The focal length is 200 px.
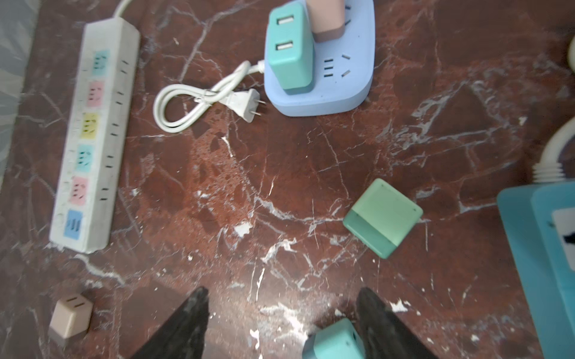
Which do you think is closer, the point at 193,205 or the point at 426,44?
the point at 426,44

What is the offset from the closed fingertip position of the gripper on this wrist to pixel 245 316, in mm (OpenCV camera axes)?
(-34, 83, 119)

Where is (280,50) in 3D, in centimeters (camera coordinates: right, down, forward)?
(0.1, -8.6, 14.4)

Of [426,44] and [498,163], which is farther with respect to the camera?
[426,44]

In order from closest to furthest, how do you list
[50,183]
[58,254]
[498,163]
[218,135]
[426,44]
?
[498,163] < [426,44] < [218,135] < [58,254] < [50,183]

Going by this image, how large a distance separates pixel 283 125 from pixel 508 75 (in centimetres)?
18.7

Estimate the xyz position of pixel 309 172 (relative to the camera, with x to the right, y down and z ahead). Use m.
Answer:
(0.030, -0.008, 0.205)

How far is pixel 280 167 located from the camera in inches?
8.47

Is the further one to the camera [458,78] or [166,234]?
[166,234]

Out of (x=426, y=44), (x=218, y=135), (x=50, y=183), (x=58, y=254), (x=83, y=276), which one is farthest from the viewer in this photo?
(x=50, y=183)

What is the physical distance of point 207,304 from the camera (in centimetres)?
9.4

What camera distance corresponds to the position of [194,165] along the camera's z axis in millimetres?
252

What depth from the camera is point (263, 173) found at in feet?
0.72

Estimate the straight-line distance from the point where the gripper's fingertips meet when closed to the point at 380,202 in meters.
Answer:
0.11

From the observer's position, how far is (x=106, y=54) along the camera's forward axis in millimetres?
279

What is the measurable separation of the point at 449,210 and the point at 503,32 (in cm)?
14.0

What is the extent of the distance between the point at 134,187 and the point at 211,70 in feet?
0.60

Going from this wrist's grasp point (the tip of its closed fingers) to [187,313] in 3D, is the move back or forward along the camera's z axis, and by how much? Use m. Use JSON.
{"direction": "back", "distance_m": 0.018}

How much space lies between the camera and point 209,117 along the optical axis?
252 millimetres

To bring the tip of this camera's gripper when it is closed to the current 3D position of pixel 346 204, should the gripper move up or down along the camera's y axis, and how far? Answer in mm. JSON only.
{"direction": "up", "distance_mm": 30}

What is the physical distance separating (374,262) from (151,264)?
10.36 inches

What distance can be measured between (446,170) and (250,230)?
0.612 ft

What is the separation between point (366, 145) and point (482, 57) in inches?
4.28

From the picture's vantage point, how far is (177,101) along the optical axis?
271 mm

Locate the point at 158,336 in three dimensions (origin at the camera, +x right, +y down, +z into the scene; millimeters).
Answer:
(-40, 48, 67)

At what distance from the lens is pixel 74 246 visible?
268 mm

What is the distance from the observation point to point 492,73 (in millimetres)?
163
